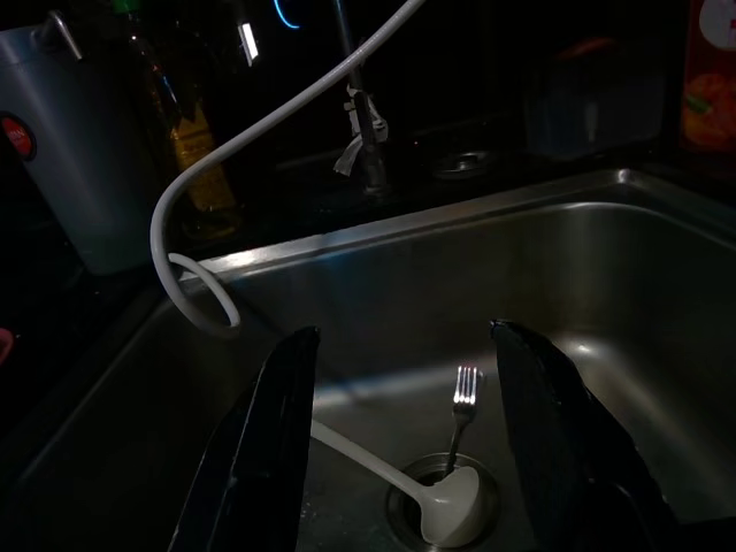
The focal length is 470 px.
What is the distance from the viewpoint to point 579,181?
1.544 feet

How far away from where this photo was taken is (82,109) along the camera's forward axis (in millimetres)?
428

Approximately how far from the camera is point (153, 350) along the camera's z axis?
42.7cm

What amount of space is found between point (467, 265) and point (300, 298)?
18.1 cm

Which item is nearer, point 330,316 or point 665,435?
point 665,435

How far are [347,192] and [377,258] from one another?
0.333 ft

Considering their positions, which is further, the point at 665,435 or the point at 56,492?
the point at 665,435

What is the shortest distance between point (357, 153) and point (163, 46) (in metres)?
0.221

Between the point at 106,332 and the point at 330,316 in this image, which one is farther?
the point at 330,316

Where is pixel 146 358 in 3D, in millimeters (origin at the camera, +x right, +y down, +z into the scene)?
(-200, 84, 415)

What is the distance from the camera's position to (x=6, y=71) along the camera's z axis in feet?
1.329

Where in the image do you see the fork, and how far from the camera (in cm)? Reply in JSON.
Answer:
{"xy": [459, 403], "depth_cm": 48.3}

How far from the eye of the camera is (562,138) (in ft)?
1.575

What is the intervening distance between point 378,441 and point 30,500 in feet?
1.001

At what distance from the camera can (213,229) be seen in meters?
0.530

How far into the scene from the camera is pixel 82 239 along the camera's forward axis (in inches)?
18.56

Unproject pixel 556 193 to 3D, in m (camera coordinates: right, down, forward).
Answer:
(0.193, -0.073, 0.467)

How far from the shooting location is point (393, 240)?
0.475 m
